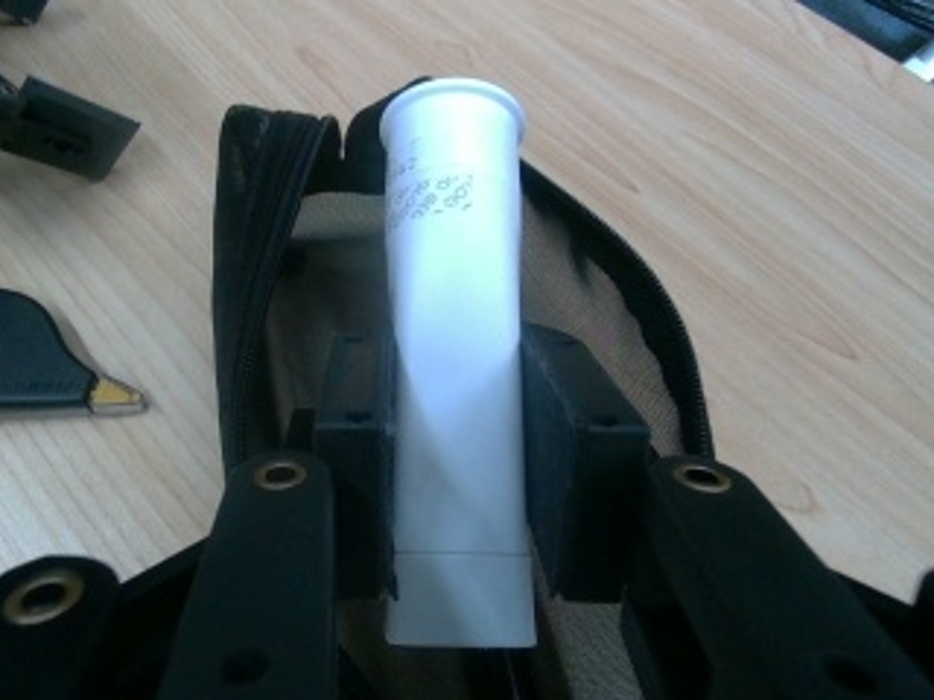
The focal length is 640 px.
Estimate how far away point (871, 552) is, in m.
0.188
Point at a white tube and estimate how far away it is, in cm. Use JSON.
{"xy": [453, 363], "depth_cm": 9.8}
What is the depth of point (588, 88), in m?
0.280
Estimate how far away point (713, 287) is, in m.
0.232
